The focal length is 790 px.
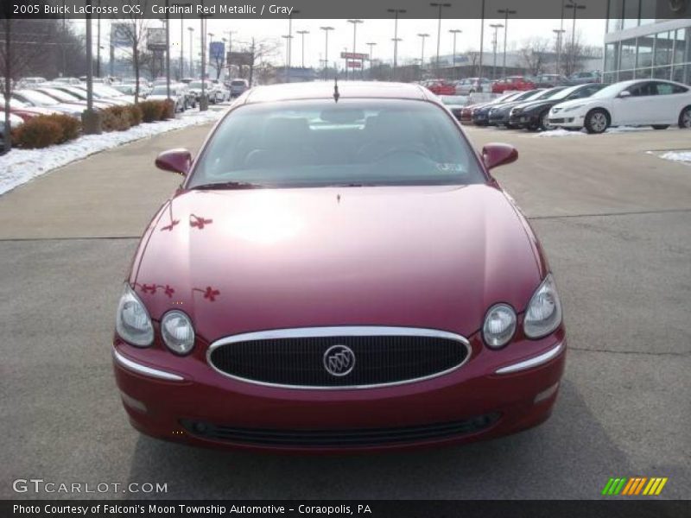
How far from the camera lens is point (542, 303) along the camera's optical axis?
3141 mm

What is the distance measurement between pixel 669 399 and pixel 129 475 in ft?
8.57

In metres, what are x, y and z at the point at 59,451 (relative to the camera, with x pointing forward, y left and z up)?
(3.45, 1.25, -0.84)

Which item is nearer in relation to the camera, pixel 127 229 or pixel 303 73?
pixel 127 229

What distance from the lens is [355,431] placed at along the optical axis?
2.90m

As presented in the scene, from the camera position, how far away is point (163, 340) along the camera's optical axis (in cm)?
302

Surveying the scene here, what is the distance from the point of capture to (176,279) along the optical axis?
3152 millimetres

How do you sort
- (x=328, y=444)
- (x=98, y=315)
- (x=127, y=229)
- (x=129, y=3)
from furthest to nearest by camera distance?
(x=129, y=3)
(x=127, y=229)
(x=98, y=315)
(x=328, y=444)

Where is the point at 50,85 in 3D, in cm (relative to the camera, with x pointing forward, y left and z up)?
(3309, 1236, 726)

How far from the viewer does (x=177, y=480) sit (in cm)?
320

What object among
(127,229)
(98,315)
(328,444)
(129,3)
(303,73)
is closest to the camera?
(328,444)

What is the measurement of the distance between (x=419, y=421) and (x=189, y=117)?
99.5 ft

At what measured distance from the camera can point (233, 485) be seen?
10.4 ft

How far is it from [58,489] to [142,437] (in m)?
0.50

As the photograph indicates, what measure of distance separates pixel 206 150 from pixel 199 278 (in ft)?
5.58

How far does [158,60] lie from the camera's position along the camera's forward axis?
2687 inches

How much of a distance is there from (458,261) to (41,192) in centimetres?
932

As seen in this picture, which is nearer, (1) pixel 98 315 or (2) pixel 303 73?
(1) pixel 98 315

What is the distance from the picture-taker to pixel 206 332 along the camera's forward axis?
2943 millimetres

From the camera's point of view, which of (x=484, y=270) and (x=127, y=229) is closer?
(x=484, y=270)

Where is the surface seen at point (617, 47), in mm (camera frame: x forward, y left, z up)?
(36656, -12611, 9845)

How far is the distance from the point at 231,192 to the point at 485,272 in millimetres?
1571

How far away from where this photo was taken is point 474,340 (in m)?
2.93
